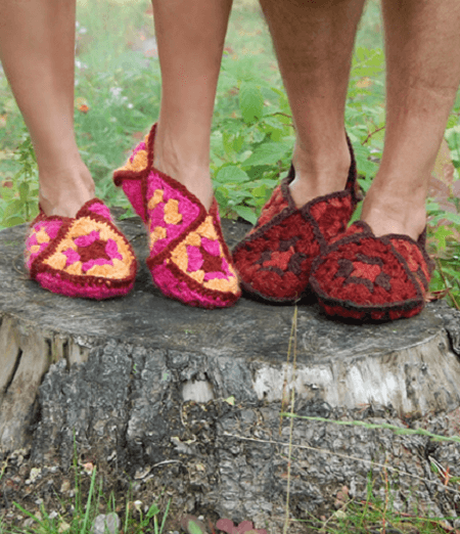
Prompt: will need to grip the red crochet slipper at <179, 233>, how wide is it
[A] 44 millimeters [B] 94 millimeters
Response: [B]

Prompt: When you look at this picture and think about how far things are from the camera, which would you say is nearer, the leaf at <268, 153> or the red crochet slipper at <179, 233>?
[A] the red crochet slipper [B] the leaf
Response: [A]

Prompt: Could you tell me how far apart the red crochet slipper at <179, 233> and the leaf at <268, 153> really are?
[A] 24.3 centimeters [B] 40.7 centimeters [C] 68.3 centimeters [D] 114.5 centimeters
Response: [A]

